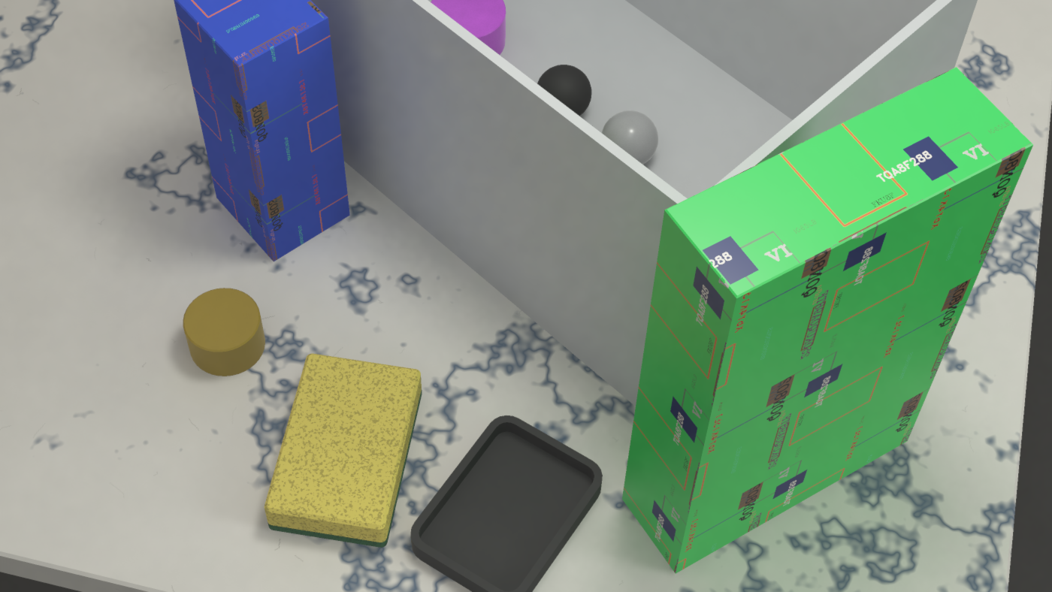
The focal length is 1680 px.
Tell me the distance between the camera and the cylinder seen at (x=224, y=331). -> 105.7 centimetres.
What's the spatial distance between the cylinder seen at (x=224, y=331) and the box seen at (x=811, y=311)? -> 40.7 centimetres.
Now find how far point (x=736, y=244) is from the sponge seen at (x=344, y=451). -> 33.8 centimetres.
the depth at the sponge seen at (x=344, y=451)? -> 101.5 centimetres.
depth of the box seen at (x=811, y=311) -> 81.8 centimetres.
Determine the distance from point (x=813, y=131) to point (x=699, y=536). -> 24.3 centimetres.
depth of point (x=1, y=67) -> 121.8 centimetres.
